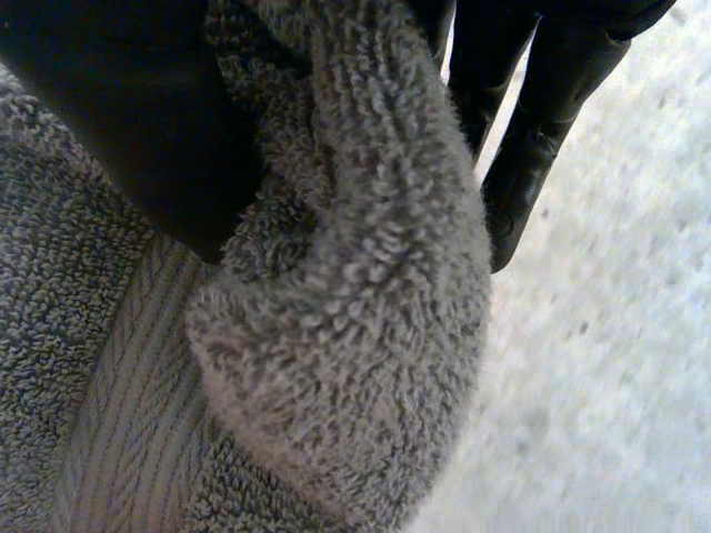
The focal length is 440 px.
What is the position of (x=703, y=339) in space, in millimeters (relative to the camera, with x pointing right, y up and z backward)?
(366, -79, -451)

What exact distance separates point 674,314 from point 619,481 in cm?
18.2

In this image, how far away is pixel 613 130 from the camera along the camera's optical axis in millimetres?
527

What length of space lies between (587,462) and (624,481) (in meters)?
0.037

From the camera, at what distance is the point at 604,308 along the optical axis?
1.525 feet

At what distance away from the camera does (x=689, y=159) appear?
51.0 cm

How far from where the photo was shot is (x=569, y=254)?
0.484 meters

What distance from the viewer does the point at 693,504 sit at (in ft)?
1.339

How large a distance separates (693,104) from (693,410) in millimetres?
364

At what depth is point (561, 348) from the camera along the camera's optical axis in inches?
17.92

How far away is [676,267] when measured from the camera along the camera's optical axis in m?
0.474

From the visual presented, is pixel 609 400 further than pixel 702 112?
No

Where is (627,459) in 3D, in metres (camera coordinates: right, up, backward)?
(0.268, -0.191, -0.422)

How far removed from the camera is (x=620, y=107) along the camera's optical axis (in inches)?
21.08

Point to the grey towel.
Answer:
(357, 277)

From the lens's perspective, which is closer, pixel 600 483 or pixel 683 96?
pixel 600 483

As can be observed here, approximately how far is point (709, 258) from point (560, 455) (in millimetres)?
274

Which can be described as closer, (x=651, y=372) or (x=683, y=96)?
(x=651, y=372)
